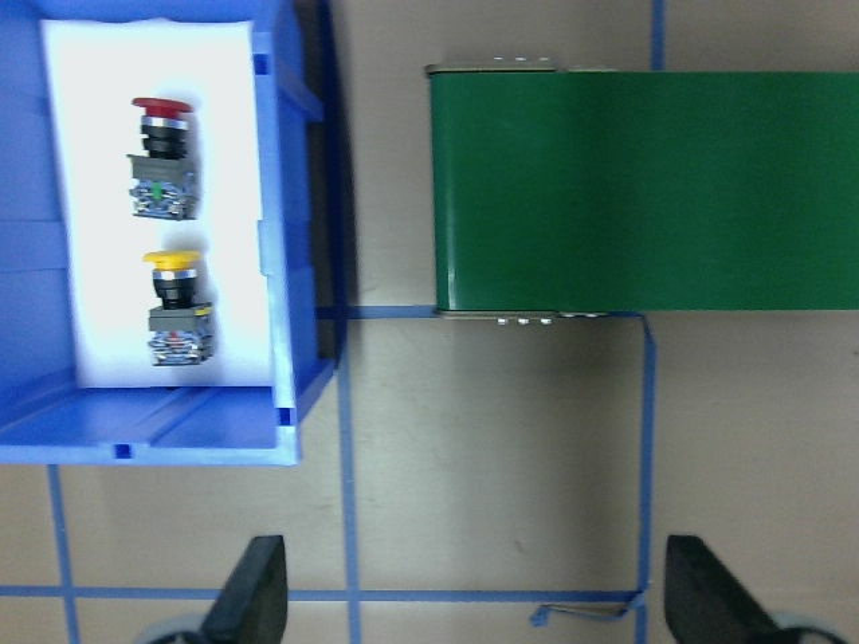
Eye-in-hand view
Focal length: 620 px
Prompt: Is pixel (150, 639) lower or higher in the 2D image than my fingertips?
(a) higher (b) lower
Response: (b) lower

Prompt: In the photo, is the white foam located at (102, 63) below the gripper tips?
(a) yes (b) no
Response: (b) no

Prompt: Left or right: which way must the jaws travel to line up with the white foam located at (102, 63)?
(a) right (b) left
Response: (b) left

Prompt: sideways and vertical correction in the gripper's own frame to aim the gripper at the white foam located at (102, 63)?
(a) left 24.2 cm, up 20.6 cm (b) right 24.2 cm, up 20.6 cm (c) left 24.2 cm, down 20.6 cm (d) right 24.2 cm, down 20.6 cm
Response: (a) left 24.2 cm, up 20.6 cm

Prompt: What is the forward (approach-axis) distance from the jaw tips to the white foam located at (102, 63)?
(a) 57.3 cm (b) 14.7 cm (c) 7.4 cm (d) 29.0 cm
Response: (d) 29.0 cm

